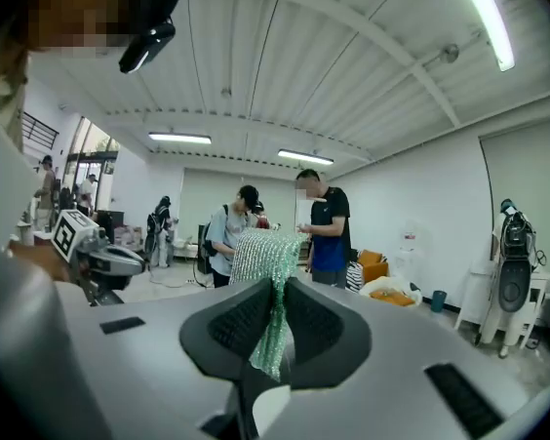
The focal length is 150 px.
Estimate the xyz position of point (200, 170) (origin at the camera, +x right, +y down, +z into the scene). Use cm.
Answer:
(-221.6, -142.9, 394.3)

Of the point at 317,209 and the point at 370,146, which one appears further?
the point at 370,146

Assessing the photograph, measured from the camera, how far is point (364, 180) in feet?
10.555

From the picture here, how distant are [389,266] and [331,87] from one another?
3.243 metres

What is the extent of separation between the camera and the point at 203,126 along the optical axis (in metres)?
2.065

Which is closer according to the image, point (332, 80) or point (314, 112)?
point (332, 80)

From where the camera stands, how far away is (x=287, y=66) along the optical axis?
111.6 centimetres

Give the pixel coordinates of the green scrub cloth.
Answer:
(269, 273)

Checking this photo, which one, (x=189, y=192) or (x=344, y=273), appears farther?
(x=189, y=192)

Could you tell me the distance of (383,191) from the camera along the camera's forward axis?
2684 millimetres

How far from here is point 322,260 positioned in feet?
3.827

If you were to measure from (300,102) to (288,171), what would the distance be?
2.725 metres

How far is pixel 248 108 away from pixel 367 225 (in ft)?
11.206

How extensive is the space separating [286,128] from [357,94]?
1302mm

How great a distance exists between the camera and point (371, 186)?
3.013m

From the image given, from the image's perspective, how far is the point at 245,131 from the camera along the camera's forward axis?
7.316ft

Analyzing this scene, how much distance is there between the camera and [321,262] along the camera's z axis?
3.854ft

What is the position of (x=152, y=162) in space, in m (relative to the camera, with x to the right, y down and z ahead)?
(-3.666, -1.612, 3.466)
